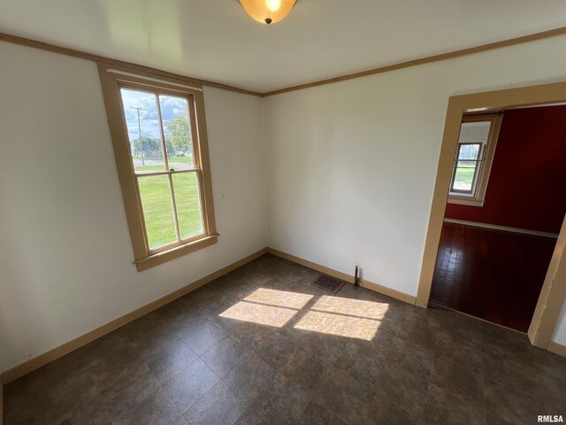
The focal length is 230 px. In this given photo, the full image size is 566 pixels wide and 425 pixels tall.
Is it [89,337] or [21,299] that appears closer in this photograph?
[21,299]

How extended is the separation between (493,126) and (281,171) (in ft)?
14.0

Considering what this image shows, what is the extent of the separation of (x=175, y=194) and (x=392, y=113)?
7.84ft

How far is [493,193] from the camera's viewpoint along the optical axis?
454 centimetres

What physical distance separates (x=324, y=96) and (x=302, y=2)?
5.03 feet

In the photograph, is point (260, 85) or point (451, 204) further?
point (451, 204)

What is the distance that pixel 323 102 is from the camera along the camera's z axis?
2.66 meters

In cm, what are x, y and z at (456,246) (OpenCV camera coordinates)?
(296, 58, 389)

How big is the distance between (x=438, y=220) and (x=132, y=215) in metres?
2.90

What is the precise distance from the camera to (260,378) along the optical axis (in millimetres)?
1709

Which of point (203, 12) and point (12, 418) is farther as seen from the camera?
point (12, 418)

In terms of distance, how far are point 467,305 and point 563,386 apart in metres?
0.87

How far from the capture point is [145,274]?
2.36 metres

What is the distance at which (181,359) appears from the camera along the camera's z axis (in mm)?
1886

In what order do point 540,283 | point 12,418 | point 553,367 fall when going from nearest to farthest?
point 12,418
point 553,367
point 540,283

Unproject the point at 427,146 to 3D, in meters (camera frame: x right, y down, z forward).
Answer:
(1.34, -0.61, 2.12)

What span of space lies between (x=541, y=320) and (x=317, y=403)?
196cm

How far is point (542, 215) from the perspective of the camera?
4.17m

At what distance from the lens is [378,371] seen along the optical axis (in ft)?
5.73

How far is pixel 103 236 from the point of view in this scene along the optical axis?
2029mm

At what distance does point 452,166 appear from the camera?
6.72 ft

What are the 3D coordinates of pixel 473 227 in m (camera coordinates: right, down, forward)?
(4.04, 0.31, 4.85)

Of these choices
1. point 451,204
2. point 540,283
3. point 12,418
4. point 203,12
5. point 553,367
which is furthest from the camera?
point 451,204
